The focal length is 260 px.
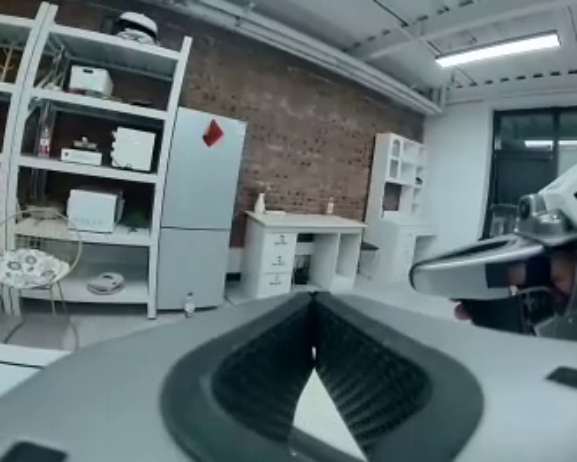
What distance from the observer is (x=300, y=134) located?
280.0cm

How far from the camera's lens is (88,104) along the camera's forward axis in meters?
1.31

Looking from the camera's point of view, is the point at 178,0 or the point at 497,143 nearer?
the point at 178,0

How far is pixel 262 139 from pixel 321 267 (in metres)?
1.52

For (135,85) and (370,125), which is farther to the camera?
(370,125)

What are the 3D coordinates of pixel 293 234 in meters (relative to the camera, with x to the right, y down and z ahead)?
(0.047, 0.034, 2.421)

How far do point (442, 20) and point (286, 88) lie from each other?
173.9 cm

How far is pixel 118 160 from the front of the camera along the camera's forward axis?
1.53 m

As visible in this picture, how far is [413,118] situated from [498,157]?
4.900ft

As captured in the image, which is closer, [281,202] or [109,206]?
[109,206]

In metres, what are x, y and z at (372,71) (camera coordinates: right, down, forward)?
(0.971, -1.813, 2.579)

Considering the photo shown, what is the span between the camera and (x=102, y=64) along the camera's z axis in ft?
5.39

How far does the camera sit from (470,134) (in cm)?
326.4

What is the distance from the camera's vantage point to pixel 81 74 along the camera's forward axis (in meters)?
1.28

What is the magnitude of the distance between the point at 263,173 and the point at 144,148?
1.32 metres

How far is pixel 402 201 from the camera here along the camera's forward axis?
3.81 metres

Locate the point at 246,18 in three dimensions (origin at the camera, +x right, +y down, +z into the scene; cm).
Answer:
(-40.6, -181.3, 182.1)

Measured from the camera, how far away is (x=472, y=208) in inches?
132.74

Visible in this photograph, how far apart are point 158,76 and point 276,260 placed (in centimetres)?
191.4

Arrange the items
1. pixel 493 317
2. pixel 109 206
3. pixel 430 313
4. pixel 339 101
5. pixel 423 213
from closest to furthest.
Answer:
1. pixel 493 317
2. pixel 109 206
3. pixel 430 313
4. pixel 339 101
5. pixel 423 213

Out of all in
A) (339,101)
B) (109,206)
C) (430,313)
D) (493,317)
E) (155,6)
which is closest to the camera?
(493,317)

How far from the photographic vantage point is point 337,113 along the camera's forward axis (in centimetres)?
297.9

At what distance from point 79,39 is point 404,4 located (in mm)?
2649
